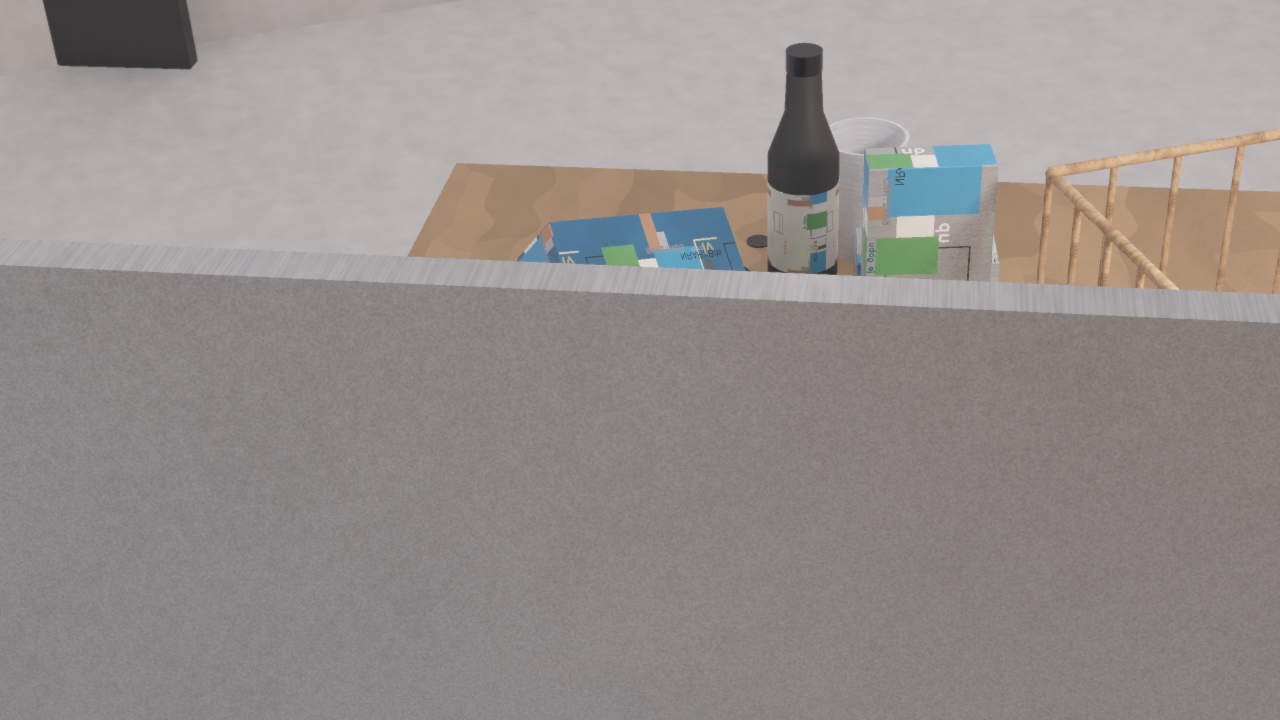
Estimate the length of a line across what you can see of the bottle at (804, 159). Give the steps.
Real size ≈ 5.9 cm
Edges: (767, 159), (839, 159)
Size in pixels = 839 - 767 = 72 px
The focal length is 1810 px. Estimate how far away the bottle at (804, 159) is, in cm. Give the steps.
Depth = focal length · real size / size in pixels = 1810 · 5.9 / 72 = 148.3 cm
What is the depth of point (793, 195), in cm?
149.4
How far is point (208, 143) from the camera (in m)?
3.98
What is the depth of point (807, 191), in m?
1.49
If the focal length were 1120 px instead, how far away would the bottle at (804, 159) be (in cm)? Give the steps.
Depth = focal length · real size / size in pixels = 1120 · 5.9 / 72 = 91.8 cm
